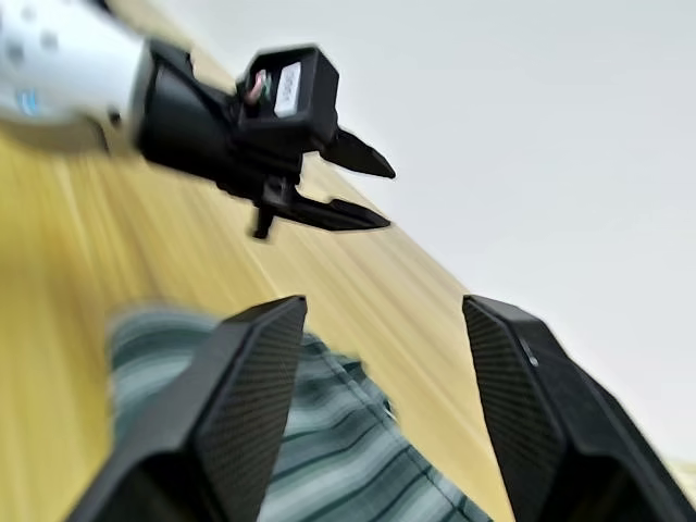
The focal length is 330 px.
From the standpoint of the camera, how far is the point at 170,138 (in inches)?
7.40

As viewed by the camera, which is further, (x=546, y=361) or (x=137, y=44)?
(x=137, y=44)

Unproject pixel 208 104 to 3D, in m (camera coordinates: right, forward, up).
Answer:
(-0.083, 0.190, 0.100)

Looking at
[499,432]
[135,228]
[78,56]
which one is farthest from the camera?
[135,228]

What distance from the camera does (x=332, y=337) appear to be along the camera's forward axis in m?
0.34

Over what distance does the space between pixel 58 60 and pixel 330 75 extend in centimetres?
13.3

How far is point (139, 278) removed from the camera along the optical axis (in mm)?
275

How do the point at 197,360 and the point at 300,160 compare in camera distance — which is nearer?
the point at 197,360

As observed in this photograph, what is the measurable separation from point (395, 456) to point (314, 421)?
2.88 inches

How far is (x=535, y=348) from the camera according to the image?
0.07m

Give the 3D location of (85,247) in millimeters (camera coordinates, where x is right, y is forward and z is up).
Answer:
(-220, 272, 26)

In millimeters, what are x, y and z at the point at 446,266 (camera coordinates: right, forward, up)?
(184, 644, 23)

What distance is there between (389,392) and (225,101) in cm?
27.4

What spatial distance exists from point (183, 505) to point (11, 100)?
21.3 cm

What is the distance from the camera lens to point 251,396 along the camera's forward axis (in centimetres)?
6.7

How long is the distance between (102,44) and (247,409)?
0.653 ft

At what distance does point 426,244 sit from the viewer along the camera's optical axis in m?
0.65

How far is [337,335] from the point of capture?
34.7 cm

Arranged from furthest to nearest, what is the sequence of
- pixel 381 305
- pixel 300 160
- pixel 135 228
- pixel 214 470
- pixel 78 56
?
pixel 381 305 → pixel 135 228 → pixel 300 160 → pixel 78 56 → pixel 214 470

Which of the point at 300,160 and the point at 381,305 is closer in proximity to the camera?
the point at 300,160

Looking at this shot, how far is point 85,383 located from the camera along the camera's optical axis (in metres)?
0.20

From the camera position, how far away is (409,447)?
281mm

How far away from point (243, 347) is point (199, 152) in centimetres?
17.2
